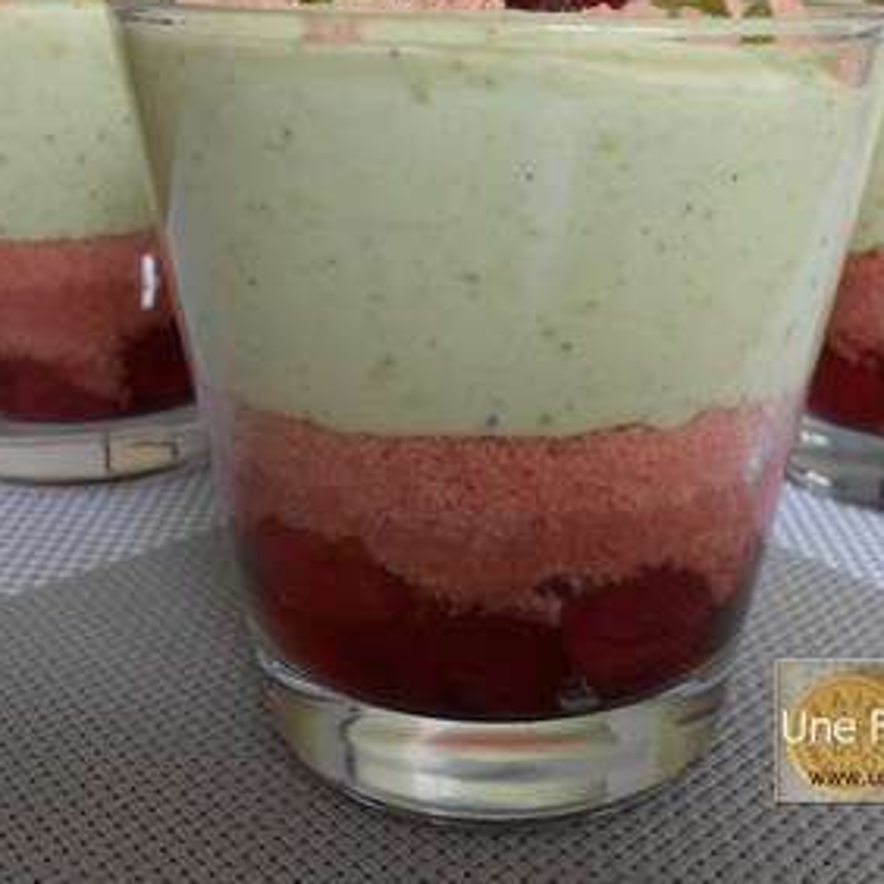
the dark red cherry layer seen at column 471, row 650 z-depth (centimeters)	22
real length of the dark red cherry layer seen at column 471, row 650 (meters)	0.05
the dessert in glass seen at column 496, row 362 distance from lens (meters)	0.21
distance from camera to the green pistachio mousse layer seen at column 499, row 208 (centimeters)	20
